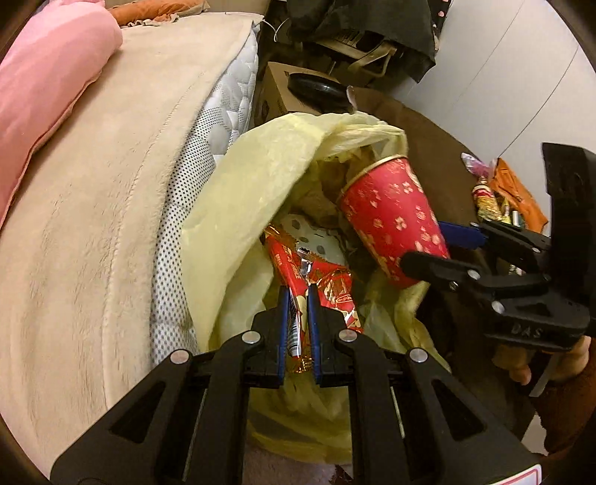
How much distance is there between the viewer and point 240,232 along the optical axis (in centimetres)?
10.3

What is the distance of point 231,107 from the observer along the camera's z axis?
0.22 m

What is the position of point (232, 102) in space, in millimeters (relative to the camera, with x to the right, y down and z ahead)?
(-74, -159, 225)

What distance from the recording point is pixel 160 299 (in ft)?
0.33

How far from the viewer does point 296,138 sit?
0.11 metres

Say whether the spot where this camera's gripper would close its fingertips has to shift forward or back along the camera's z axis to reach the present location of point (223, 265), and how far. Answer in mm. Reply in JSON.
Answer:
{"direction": "back", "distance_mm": 29}

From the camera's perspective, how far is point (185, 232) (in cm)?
12.0

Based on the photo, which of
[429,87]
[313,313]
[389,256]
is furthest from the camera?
[429,87]

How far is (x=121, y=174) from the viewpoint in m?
0.11

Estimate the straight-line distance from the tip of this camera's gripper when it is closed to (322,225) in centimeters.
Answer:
8.9

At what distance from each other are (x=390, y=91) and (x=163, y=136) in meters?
1.66

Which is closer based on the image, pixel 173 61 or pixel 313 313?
pixel 313 313

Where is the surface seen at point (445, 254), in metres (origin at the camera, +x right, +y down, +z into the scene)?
(0.104, 0.011, 0.134)

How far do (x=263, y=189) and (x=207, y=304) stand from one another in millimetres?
61

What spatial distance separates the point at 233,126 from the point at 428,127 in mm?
333

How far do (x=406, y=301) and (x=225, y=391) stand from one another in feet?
0.47

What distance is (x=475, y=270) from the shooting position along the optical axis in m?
0.10

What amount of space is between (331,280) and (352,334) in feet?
0.20

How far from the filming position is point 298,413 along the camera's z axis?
100 millimetres

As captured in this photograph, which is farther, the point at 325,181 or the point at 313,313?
the point at 325,181

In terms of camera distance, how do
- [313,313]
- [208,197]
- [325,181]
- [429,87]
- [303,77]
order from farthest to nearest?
1. [429,87]
2. [303,77]
3. [325,181]
4. [208,197]
5. [313,313]

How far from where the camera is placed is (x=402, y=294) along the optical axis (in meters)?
0.16

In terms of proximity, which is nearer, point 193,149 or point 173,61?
point 193,149

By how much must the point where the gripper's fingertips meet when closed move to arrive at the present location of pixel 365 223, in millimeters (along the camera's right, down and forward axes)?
(49, -46, 24)

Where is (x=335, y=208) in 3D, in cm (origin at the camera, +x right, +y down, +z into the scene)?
(3.5, -2.7, 19.8)

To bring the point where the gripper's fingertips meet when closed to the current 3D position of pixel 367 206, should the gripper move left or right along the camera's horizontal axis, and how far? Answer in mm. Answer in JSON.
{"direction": "right", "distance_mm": 49}

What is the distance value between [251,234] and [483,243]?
173 millimetres
